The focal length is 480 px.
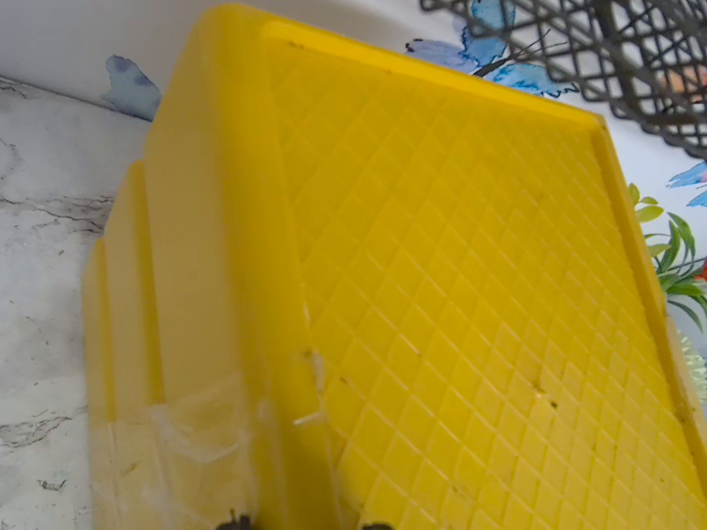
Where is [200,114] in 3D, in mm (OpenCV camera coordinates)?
(-38, -35, 115)

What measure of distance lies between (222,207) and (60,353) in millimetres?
217

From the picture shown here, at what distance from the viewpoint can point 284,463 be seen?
0.287ft

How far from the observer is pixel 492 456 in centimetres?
12.5

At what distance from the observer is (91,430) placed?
0.244m

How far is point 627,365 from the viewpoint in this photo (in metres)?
0.177

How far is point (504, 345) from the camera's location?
14.2 cm

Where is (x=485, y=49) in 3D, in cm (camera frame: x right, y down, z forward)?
(8.1, -12.8, 31.9)

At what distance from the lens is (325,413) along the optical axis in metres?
0.100

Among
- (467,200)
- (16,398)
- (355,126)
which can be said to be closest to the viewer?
(355,126)

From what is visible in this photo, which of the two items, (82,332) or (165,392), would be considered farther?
(82,332)

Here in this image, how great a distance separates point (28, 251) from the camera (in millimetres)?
263

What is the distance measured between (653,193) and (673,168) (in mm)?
47

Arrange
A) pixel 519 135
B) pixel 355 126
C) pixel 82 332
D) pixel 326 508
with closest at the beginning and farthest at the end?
pixel 326 508 < pixel 355 126 < pixel 519 135 < pixel 82 332

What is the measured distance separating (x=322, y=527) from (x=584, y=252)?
13.8 centimetres

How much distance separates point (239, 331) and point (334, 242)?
3.2 centimetres

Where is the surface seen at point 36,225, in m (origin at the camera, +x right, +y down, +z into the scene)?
(-0.193, -0.022, 0.269)

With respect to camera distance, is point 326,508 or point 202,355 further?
point 202,355

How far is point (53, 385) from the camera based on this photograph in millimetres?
252

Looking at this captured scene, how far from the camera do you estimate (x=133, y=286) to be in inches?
6.67

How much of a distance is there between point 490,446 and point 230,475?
66 millimetres

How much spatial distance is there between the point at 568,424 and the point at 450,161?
0.080 m

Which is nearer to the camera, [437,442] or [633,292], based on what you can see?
[437,442]
